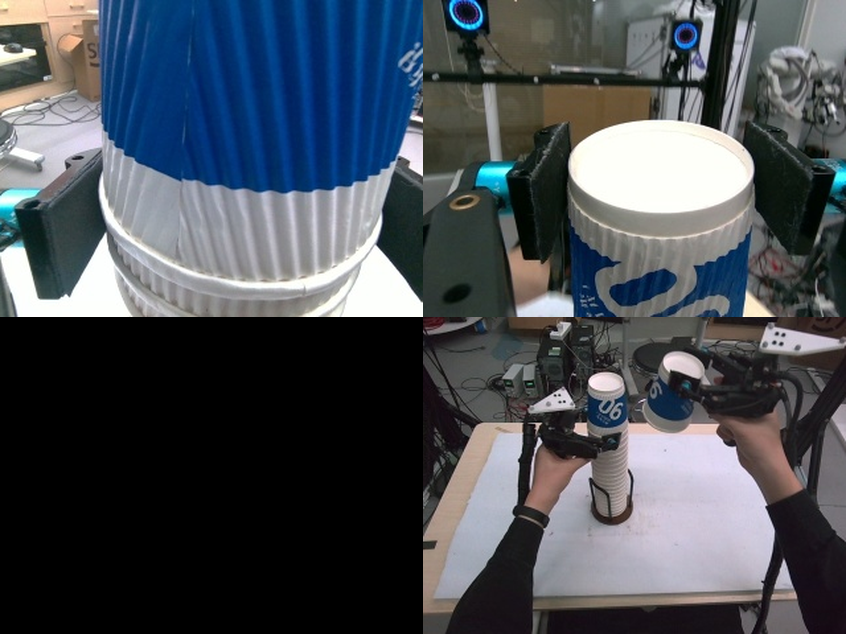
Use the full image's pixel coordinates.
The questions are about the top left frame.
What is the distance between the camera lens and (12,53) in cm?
128.9

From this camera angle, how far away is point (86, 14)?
2.487 metres

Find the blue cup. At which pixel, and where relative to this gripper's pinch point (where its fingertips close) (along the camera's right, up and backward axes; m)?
(255,119), offset (-0.001, 0.013, 0.072)

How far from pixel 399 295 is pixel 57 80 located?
110.93 inches

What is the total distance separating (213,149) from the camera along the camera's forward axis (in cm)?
4.4

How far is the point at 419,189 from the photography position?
0.232 ft

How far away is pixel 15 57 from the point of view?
4.106ft

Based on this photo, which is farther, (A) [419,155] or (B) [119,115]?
(A) [419,155]

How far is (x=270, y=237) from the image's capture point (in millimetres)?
48

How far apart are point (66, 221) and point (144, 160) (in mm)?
33

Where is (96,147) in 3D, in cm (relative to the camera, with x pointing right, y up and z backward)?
(-75.1, 7.3, -184.1)

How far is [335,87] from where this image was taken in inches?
1.62

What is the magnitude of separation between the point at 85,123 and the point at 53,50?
32.14 inches

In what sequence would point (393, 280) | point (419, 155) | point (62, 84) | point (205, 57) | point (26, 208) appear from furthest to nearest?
1. point (62, 84)
2. point (419, 155)
3. point (393, 280)
4. point (26, 208)
5. point (205, 57)

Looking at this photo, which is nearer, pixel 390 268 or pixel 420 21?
pixel 420 21

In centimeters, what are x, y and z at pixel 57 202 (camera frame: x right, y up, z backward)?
(-3.5, -1.0, -6.4)

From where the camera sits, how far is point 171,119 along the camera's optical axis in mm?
44

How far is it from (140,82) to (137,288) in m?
0.044
